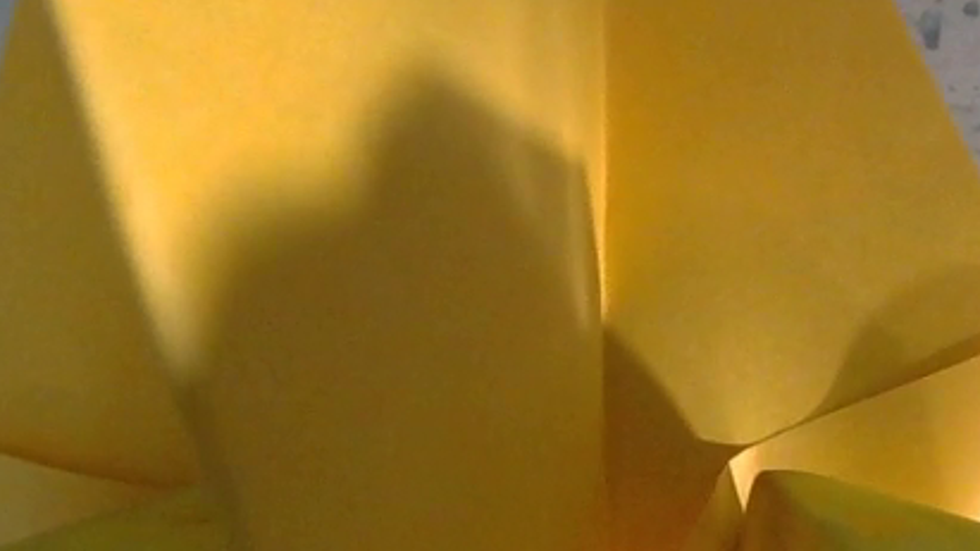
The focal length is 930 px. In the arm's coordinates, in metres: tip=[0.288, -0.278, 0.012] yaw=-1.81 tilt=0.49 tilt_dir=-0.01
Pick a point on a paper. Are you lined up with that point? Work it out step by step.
Paper: at (473, 161)
Where the gripper would land: (537, 518)
Gap right in the image: about -0.002 m
Gap up in the image: about 0.035 m
Image right, in the arm's axes = (cos(yaw), sin(yaw)) = (cos(-1.81), sin(-1.81)) = (-0.237, -0.972)
Image up, in the arm's axes = (-sin(yaw), cos(yaw)) = (0.972, -0.237)
Move = gap right * image right + gap up * image up = -0.002 * (-0.237, -0.972) + 0.035 * (0.972, -0.237) = (0.034, -0.006) m
Goal = tip + move = (0.288, -0.278) + (0.034, -0.006) = (0.322, -0.284) m
Distance to move = sqrt(0.034^2 + (-0.006)^2) = 0.035 m
Lined up (within 0.02 m)? 0.035 >= 0.02, so no
